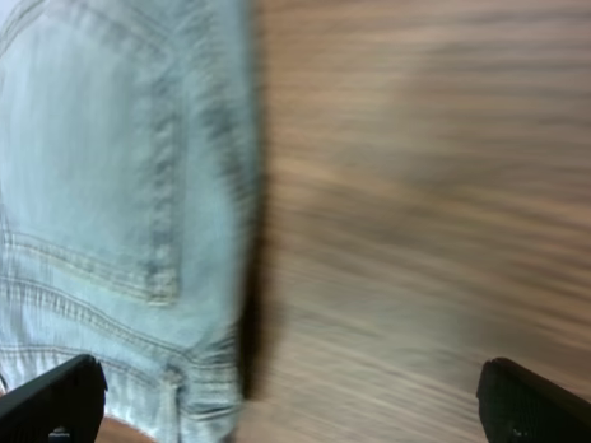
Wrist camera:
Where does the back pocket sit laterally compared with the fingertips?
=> Left 11 centimeters.
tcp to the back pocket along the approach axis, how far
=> 15 centimeters.
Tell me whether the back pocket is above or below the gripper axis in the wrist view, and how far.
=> Up 3 centimeters.
